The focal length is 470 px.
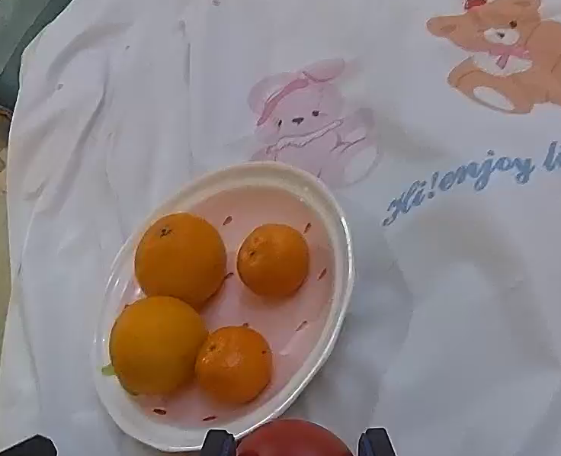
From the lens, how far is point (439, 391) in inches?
7.93

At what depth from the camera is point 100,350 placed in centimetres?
30.7

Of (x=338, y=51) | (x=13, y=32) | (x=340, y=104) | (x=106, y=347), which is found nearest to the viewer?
(x=106, y=347)

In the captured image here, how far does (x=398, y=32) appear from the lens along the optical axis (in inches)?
13.71

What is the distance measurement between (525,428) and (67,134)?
519mm

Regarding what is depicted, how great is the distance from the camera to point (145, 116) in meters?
0.462

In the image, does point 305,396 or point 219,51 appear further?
point 219,51

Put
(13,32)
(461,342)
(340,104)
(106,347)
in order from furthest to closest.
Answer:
(13,32) > (340,104) > (106,347) > (461,342)

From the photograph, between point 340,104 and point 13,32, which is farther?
point 13,32

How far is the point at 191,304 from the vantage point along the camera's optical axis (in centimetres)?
29.6

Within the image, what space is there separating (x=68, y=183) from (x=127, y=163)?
80 millimetres

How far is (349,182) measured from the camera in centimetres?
30.0

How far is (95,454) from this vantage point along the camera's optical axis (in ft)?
0.908

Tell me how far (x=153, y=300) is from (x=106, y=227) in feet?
0.498

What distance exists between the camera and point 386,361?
22.6 centimetres

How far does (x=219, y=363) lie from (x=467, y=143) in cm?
18.6

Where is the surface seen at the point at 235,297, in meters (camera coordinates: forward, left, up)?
(0.303, 0.030, -0.044)

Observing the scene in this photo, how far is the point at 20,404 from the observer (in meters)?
0.324

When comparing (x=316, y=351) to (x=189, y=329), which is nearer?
(x=316, y=351)

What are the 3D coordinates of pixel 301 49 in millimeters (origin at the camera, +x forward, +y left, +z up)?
(402, -17, 161)

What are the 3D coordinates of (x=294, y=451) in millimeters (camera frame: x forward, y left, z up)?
(99, -3, -51)

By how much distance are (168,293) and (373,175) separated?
0.148 metres

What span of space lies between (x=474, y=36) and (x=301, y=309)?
0.234 m
